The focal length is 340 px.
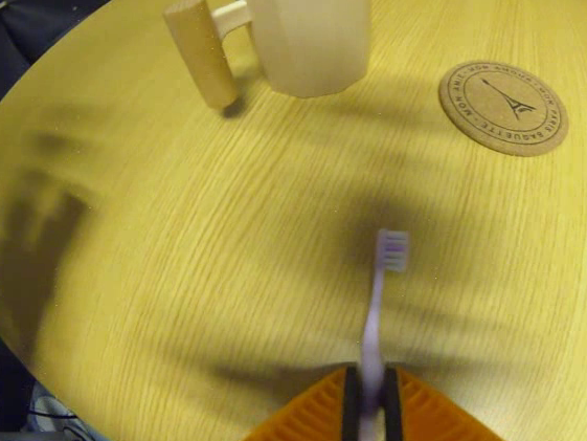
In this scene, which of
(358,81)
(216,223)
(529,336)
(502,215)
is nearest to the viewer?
(529,336)

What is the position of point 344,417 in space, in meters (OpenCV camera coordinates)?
(0.014, 0.077, 0.097)

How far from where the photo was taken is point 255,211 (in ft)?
0.63

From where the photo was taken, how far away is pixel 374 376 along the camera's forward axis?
0.432 ft

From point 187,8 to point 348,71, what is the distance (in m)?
0.12

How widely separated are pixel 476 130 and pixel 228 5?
0.17 metres

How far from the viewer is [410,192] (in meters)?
0.17

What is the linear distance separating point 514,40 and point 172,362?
380 millimetres

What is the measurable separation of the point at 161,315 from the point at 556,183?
25.0 cm

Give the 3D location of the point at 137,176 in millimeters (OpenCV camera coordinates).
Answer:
(-116, -36, 227)

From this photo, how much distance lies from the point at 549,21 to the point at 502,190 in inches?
10.62

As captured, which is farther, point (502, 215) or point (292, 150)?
point (292, 150)

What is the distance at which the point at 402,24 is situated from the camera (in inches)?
9.52

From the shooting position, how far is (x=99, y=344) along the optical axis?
18.3 cm

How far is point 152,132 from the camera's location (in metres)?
0.24

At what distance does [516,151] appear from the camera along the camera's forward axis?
168 mm

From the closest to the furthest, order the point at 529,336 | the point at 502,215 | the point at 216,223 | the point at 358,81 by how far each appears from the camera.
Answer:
the point at 529,336 → the point at 502,215 → the point at 216,223 → the point at 358,81

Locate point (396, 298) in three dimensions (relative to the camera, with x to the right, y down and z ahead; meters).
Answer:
(0.049, 0.043, 0.153)

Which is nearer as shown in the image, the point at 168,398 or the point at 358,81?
the point at 168,398

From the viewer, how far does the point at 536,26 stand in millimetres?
214

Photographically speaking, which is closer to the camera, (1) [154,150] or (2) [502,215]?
(2) [502,215]

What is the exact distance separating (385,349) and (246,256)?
9.0cm

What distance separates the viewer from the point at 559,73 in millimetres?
185
